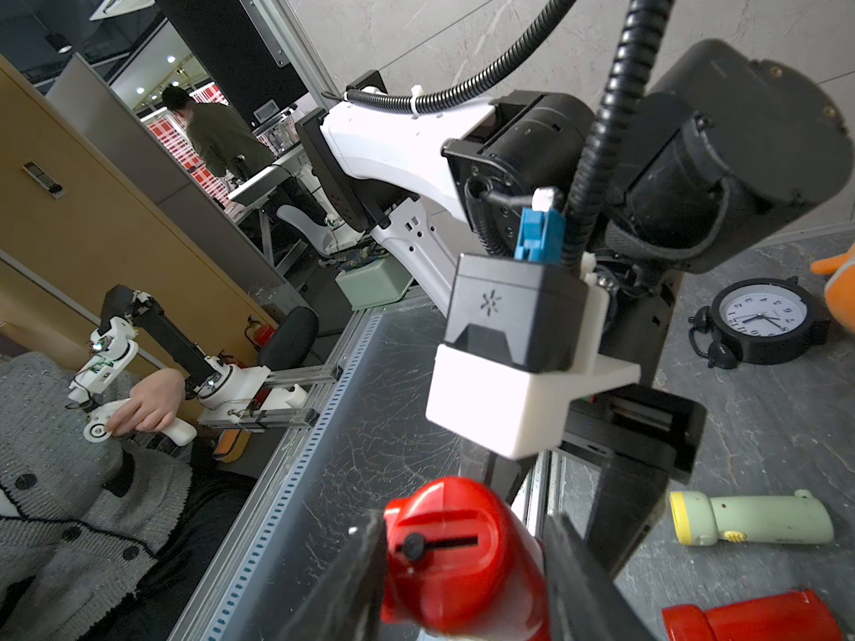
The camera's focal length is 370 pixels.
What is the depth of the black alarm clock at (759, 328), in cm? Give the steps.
Real size ≈ 10.8 cm
Endpoints: (755, 278), (763, 364)
Size in the image = √((763 − 755)² + (364 − 278)²) = 86 px
Distance from the camera = focal length × real size ÷ size in the image = 370 × 10.8 ÷ 86 = 46.5 cm
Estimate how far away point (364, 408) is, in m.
0.736
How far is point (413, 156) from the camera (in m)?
0.248
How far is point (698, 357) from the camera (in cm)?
49.1
